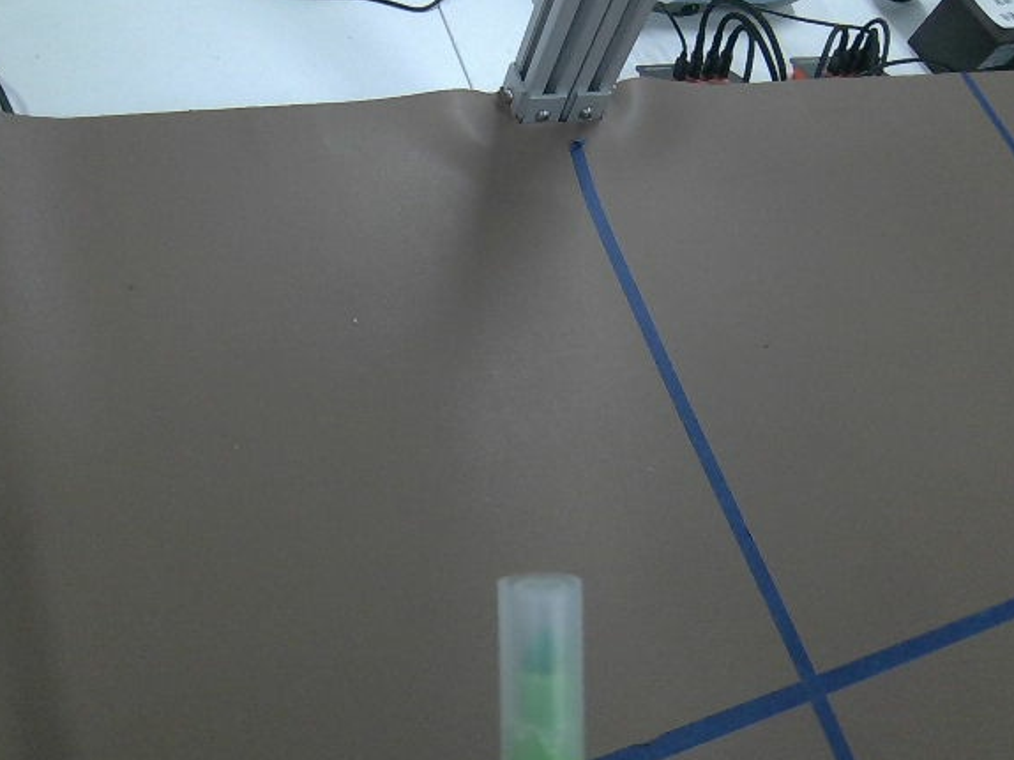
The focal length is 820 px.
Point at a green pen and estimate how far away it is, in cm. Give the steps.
Position in the image: (539, 603)
Endpoints: (501, 688), (582, 687)
Span in the image = √((582 − 501)² + (688 − 687)²) = 81 px
Actual span ≈ 1.5 cm
Distance from the camera = focal length × actual span / span in the image = 820 × 1.5 / 81 = 15.2 cm
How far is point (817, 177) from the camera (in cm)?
58.9
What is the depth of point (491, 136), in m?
0.53
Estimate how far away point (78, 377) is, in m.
0.39
